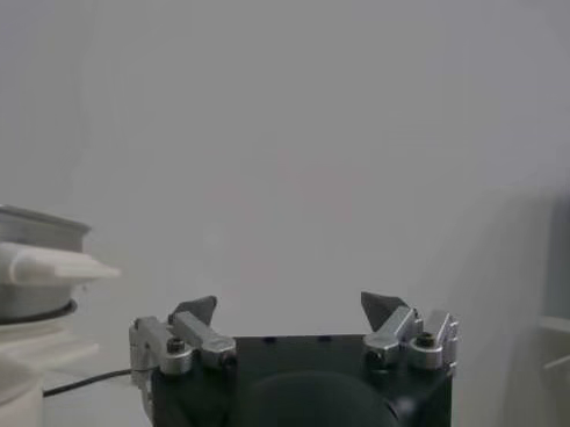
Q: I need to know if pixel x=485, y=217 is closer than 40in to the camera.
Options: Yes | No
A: Yes
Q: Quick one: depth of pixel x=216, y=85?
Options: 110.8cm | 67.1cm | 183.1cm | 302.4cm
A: 67.1cm
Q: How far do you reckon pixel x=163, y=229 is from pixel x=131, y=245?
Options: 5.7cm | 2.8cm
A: 5.7cm
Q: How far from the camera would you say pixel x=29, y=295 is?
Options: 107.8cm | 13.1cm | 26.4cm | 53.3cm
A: 26.4cm
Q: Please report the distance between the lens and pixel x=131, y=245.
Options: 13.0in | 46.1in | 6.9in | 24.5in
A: 24.5in
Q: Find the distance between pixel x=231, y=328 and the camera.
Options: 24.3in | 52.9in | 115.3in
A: 24.3in
